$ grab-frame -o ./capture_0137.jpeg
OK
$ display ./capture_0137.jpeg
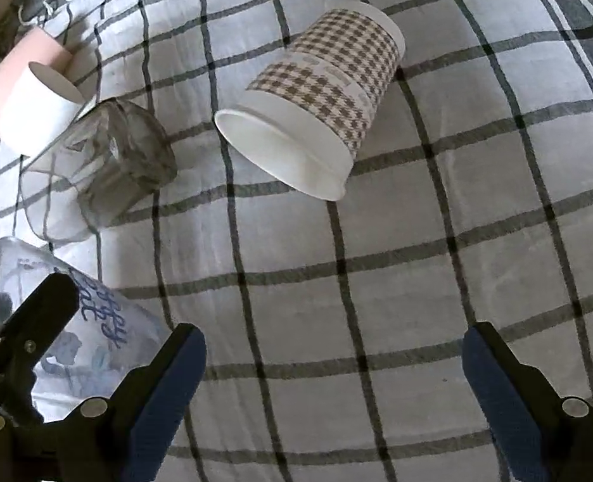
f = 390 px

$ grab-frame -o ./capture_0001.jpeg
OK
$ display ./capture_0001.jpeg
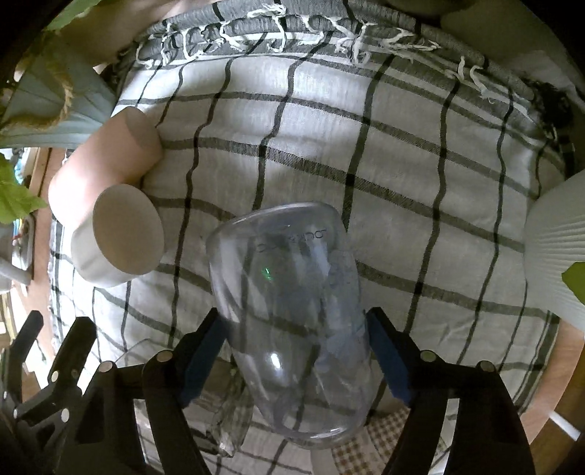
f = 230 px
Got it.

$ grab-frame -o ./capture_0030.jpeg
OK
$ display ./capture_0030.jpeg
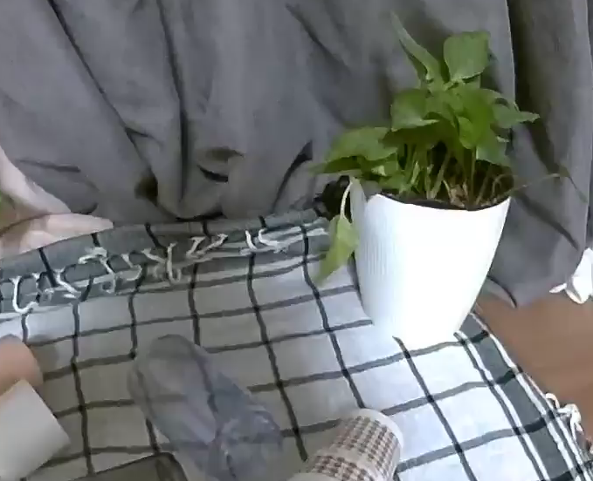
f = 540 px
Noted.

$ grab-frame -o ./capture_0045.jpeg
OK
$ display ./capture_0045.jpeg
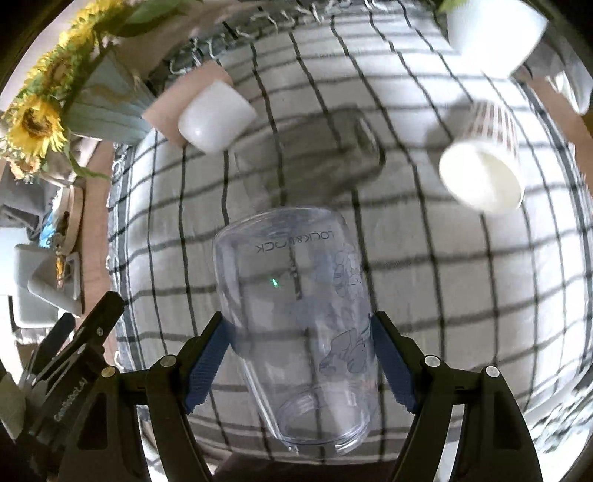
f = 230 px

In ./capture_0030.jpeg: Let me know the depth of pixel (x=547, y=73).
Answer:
43.2 centimeters
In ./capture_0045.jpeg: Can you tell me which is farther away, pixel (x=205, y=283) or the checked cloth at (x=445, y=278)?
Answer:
pixel (x=205, y=283)
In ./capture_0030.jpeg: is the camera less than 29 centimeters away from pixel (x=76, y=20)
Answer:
nope
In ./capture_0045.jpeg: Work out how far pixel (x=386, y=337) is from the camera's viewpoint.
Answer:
8.8 centimeters
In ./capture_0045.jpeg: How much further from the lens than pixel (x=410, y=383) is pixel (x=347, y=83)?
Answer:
13.4 centimeters
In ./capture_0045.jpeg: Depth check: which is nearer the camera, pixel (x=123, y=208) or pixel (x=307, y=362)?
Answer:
pixel (x=307, y=362)
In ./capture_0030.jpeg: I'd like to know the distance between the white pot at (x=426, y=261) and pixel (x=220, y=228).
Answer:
24.6 centimeters
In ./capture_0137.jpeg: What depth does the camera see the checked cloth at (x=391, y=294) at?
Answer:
19.6 centimeters
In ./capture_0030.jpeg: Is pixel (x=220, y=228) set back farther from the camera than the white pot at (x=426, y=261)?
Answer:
yep
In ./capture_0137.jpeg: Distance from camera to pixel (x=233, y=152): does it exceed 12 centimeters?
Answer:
yep
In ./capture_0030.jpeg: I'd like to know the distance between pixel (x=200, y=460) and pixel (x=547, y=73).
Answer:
44.6 centimeters
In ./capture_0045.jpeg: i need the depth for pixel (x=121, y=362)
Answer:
25.3 centimeters
